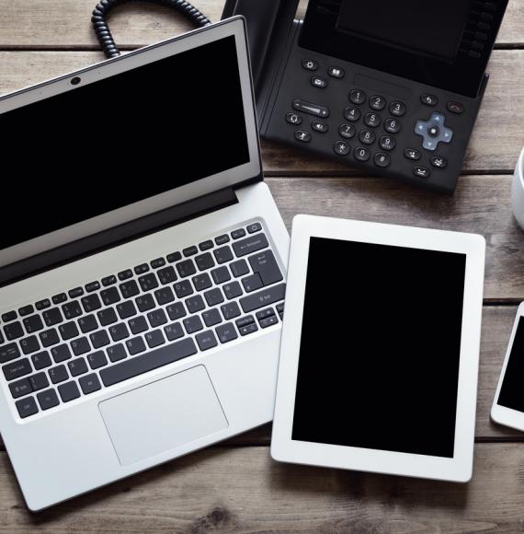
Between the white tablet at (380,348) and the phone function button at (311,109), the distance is 251 mm.
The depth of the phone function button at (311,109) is 1066 mm.
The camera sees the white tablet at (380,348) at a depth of 1021 mm.
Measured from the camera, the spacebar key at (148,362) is 1015 mm away.
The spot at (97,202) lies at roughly 1000 mm from the camera.
